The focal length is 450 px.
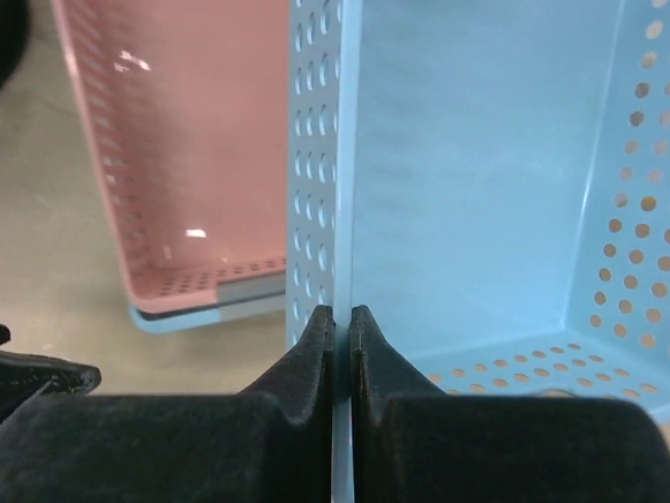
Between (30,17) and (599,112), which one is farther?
(30,17)

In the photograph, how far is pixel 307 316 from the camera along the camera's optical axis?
168mm

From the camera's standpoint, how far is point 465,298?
24.8cm

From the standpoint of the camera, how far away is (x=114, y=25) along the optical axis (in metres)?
0.478

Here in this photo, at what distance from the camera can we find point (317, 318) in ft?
0.417

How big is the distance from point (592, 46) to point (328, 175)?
0.204 meters

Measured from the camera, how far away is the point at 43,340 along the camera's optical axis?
411 mm

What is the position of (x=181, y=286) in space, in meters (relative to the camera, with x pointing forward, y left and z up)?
(0.382, 0.128, -0.030)

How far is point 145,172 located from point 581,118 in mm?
382

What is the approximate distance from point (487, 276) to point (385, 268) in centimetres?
6.6

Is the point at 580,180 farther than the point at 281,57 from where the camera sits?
No

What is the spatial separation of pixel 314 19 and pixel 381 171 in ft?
0.268

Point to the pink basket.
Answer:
[178,134]

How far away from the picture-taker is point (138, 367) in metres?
0.417

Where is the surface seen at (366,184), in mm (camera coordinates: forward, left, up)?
(213, -15, 31)

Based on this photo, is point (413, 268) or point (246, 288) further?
point (246, 288)

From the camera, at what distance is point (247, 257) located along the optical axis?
17.69 inches

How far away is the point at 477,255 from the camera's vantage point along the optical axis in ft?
0.806
